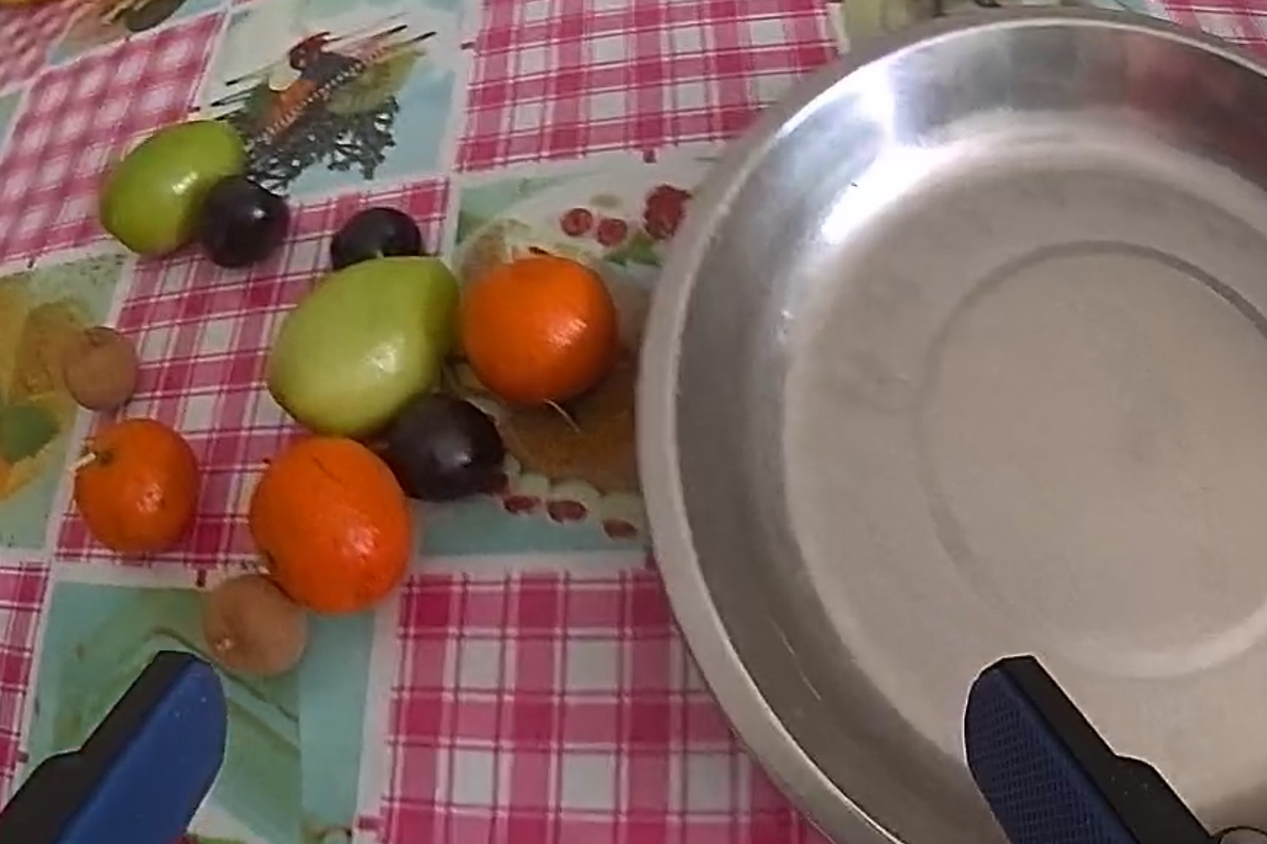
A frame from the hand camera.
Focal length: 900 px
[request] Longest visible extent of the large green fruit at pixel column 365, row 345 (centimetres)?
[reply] around 5.4 centimeters
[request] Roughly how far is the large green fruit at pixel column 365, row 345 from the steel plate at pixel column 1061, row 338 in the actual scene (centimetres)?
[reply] around 17.3 centimeters
